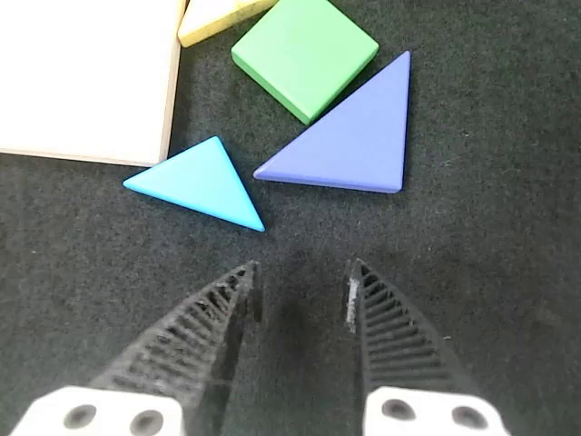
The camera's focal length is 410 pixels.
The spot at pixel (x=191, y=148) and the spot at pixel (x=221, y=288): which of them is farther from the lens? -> spot at pixel (x=191, y=148)
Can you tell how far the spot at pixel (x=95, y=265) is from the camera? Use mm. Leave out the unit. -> 144
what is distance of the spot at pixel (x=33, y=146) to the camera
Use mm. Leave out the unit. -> 142
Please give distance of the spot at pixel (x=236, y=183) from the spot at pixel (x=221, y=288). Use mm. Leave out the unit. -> 38
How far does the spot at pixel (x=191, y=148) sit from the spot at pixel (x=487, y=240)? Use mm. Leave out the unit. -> 110
